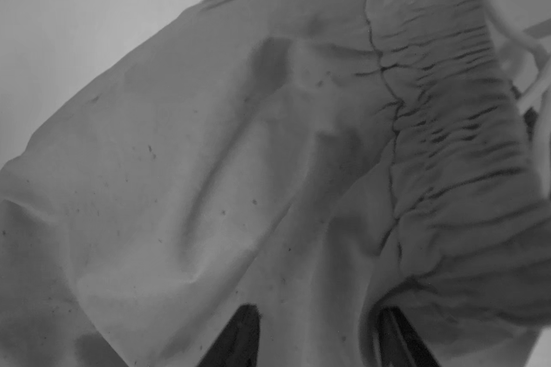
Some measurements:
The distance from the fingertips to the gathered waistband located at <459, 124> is 8.3 centimetres.
